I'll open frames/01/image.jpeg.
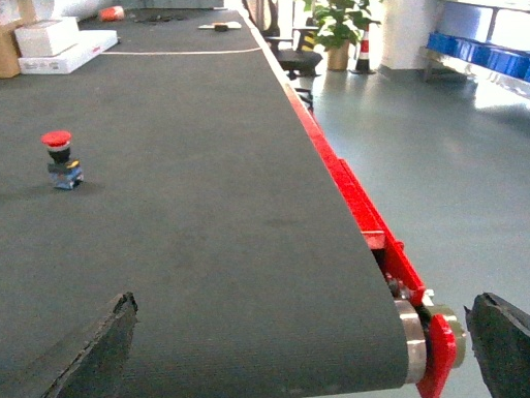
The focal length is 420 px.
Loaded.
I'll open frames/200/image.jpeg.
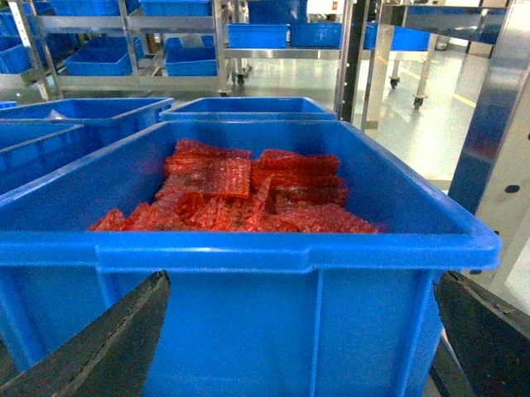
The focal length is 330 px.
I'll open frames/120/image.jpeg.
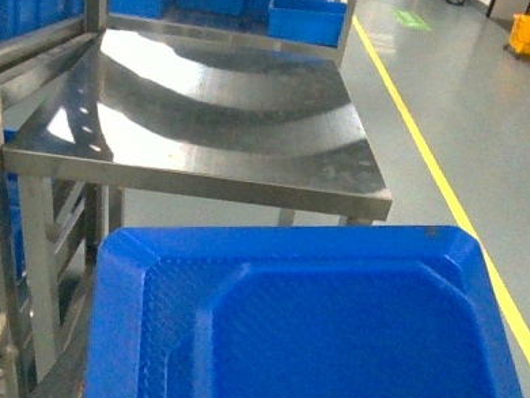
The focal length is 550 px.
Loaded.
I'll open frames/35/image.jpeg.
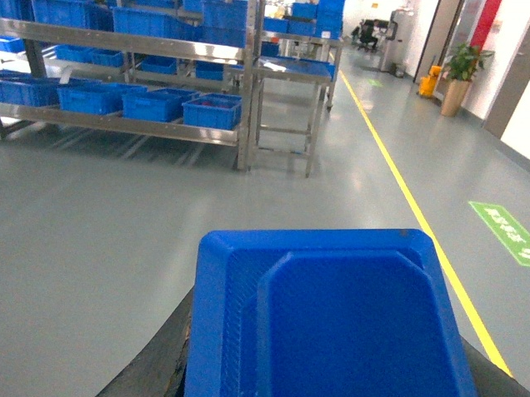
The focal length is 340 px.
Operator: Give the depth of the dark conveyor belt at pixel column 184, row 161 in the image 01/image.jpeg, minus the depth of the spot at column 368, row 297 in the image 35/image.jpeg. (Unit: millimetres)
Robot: 650 mm
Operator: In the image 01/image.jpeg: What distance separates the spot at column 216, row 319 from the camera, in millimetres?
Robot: 396 mm
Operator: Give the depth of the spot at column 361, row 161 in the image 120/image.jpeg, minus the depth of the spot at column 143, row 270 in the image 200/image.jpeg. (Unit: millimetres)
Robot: 672 mm
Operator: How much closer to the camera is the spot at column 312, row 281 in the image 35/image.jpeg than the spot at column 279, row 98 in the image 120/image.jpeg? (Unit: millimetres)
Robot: 985 mm
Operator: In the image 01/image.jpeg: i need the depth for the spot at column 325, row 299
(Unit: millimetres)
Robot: 423 mm
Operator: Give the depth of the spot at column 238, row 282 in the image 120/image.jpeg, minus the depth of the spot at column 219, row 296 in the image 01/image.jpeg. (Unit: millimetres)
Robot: -357 mm
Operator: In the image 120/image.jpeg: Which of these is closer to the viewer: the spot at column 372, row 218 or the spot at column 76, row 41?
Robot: The spot at column 372, row 218
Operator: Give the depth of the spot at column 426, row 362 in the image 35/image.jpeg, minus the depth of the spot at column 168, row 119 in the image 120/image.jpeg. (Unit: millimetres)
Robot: -832 mm
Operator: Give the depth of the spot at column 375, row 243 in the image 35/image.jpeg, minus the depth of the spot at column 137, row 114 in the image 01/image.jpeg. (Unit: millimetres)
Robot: -864 mm
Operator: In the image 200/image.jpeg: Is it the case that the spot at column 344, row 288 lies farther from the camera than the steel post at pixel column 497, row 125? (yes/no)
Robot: No
